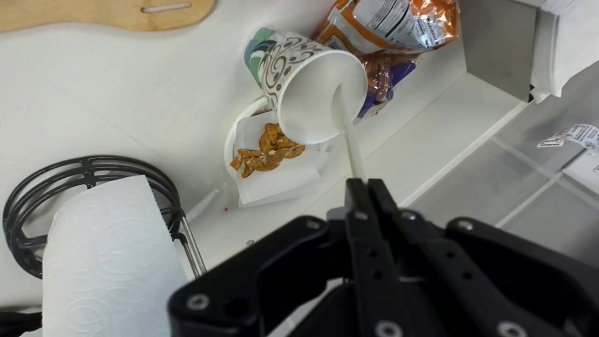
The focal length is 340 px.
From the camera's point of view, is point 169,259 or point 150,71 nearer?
point 169,259

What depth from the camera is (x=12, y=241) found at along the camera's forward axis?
1.063ft

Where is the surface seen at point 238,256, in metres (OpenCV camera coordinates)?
(-0.019, 0.026, 0.105)

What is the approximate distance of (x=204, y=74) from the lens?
34.4 centimetres

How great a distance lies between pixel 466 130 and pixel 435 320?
1.590 feet

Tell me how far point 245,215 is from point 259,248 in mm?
405

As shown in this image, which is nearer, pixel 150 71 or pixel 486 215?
pixel 150 71

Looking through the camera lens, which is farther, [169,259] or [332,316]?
[169,259]

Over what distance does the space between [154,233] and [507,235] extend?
0.270 metres

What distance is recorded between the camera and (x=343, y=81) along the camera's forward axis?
296 mm

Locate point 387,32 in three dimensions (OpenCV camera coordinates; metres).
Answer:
(0.086, -0.138, 0.346)

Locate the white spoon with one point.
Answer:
(350, 137)

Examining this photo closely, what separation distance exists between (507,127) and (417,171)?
0.140 metres

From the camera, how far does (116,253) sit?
0.275 meters

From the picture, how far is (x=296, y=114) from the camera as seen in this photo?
29.4 cm

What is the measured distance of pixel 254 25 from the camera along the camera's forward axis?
0.339 meters

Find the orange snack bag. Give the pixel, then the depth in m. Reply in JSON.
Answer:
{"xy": [396, 28], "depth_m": 0.341}

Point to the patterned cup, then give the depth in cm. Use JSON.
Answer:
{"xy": [286, 65], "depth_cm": 27.4}

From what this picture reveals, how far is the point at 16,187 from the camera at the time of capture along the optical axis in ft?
1.058

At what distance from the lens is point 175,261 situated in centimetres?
28.8
